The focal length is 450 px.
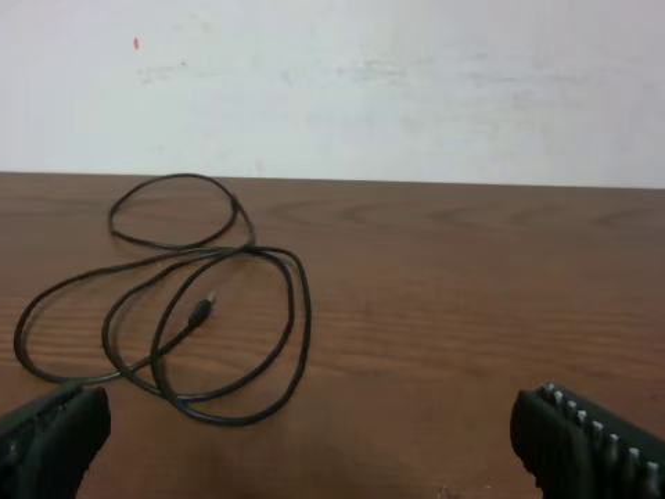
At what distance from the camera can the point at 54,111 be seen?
1.834ft

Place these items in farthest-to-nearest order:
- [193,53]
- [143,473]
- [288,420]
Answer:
[193,53], [288,420], [143,473]

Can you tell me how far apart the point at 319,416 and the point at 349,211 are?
11.79 inches

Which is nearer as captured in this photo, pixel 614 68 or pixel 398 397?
pixel 398 397

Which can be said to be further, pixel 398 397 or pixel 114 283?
pixel 114 283

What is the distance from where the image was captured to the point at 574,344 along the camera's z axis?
364 mm

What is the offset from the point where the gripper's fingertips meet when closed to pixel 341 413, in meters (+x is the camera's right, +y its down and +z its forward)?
(0.011, 0.073, 0.198)

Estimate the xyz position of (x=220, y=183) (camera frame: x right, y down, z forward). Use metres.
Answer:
(-0.149, -0.088, 0.595)

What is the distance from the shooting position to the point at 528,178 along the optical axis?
2.075 feet

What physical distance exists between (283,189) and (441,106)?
22.7cm

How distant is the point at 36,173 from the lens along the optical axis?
1.944 feet

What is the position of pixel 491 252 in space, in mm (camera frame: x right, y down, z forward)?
(166, 3, 480)

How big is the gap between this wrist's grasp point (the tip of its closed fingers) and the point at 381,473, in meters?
0.193

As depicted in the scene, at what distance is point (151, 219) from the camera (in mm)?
499

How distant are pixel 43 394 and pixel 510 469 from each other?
0.299m

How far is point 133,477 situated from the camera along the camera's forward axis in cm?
24.6

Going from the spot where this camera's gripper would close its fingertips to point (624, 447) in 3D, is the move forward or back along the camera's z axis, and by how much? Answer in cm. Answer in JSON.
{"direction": "back", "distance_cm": 2.4}

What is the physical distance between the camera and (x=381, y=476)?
0.258 meters

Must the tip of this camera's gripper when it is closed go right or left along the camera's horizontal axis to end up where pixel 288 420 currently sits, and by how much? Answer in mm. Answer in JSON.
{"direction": "left", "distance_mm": 23}

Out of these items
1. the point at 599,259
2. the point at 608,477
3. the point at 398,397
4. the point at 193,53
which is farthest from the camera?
the point at 193,53

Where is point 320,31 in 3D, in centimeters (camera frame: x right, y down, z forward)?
(-1.4, -25.6, 52.6)

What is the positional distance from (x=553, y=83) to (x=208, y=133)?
440 mm

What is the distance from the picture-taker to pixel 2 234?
0.456 metres

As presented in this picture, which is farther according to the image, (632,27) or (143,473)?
(632,27)

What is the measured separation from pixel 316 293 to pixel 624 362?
9.74 inches

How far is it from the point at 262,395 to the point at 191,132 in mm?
399

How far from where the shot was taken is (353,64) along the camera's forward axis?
0.546m
